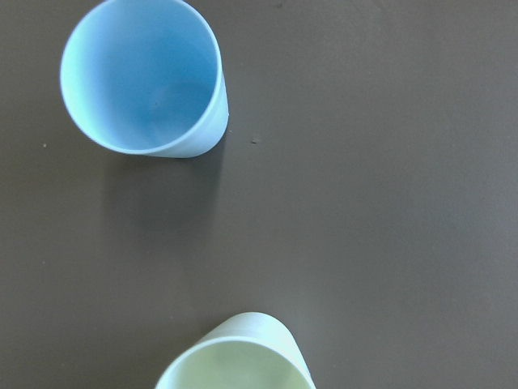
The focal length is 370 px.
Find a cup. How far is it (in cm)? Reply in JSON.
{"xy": [144, 92], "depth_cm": 24.4}
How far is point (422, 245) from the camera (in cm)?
23.6
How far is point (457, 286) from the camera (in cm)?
23.3
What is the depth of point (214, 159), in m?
0.25
